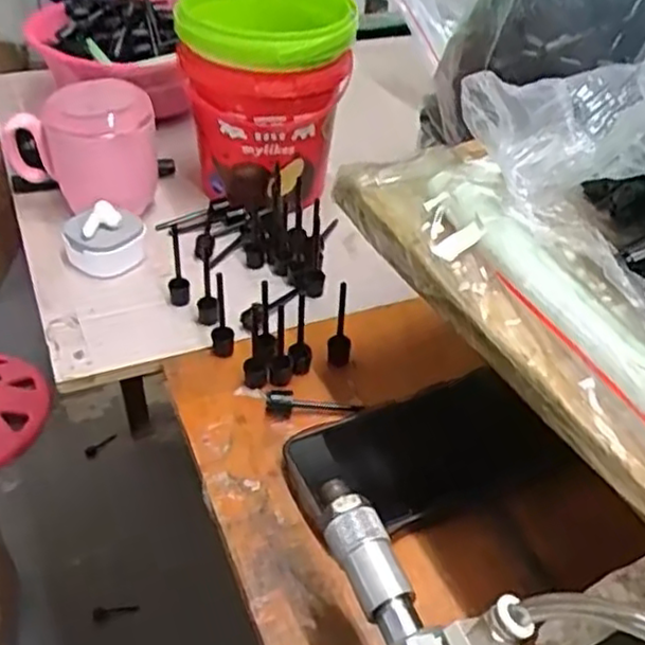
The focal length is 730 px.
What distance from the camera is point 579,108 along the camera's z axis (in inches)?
13.91

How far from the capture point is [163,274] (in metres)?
0.55

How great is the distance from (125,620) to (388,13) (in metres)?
0.94

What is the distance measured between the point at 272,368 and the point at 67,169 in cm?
25.1

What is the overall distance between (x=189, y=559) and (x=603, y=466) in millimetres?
971

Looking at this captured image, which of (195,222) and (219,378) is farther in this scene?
(195,222)

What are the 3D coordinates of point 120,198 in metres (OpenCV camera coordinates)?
(-0.161, -0.099, 0.584)

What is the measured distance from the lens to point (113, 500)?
1.22 m

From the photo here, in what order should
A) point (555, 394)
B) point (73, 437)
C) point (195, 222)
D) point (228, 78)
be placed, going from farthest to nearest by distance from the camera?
point (73, 437) → point (195, 222) → point (228, 78) → point (555, 394)

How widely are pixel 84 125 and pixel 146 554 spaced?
79.7 centimetres

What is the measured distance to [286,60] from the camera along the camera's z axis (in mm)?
513

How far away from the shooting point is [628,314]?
30.6 centimetres

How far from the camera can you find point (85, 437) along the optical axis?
4.287 feet

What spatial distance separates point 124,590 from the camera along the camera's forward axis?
1.09 metres

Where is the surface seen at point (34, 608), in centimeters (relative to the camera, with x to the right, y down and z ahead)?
(-40.9, 40.6, 104.0)

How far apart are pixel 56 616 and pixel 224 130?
0.81m

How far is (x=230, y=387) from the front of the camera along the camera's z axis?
0.46 metres

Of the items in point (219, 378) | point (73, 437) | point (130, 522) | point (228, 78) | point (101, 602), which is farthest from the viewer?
point (73, 437)

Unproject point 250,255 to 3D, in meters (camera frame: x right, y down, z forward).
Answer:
(-0.054, -0.050, 0.551)

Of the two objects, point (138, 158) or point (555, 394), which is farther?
point (138, 158)

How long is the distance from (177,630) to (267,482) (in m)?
0.75

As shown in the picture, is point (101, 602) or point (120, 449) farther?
point (120, 449)

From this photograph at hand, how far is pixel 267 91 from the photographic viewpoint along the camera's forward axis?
0.52m
